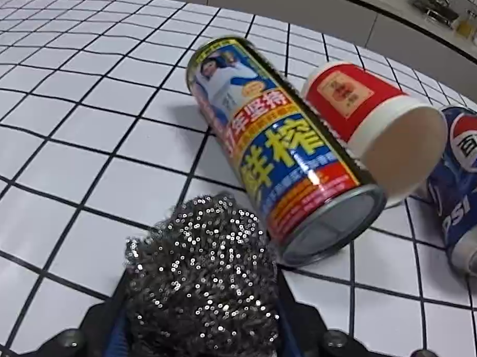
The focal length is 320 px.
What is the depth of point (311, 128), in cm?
13.1
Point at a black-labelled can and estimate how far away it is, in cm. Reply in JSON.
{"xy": [313, 196], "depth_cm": 11.6}
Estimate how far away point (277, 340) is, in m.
0.091
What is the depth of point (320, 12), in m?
1.215
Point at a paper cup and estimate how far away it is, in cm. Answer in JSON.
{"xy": [398, 134], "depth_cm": 13.9}
